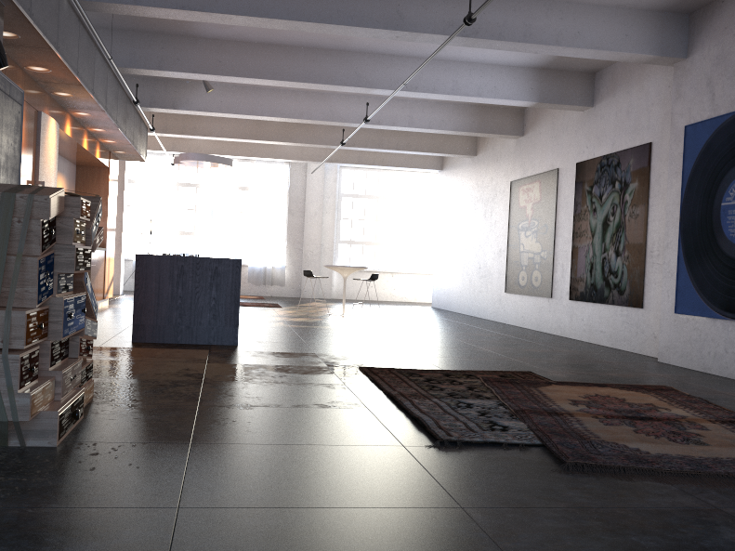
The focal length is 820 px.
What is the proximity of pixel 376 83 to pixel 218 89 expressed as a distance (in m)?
3.70

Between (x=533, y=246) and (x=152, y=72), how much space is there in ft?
22.8

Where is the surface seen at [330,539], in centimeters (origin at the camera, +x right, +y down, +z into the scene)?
(-13, 90, 281)

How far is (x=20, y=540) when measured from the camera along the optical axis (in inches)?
104

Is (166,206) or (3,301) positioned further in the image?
(166,206)

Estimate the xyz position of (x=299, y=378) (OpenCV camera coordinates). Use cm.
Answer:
(-55, 84, 671)

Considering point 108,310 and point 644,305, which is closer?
point 644,305

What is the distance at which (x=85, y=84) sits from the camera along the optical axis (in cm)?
875

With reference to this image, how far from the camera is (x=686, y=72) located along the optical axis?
368 inches

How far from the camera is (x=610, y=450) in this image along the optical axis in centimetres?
438

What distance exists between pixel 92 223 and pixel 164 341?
168 inches

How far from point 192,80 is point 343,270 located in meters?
4.40

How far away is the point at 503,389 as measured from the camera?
640cm

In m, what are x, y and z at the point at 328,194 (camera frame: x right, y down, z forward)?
(-1.10, -2.26, 23.04)

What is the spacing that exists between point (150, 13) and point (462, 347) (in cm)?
523

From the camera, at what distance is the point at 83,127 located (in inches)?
453

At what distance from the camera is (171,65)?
1119cm

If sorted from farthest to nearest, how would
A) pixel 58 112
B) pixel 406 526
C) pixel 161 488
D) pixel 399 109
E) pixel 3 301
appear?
pixel 399 109 → pixel 58 112 → pixel 3 301 → pixel 161 488 → pixel 406 526

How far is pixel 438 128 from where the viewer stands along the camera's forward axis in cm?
1482

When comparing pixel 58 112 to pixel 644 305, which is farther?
pixel 644 305

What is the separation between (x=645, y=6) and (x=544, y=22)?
1.16m

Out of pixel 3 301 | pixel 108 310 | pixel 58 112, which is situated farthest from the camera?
pixel 108 310

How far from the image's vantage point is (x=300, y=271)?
75.3 feet
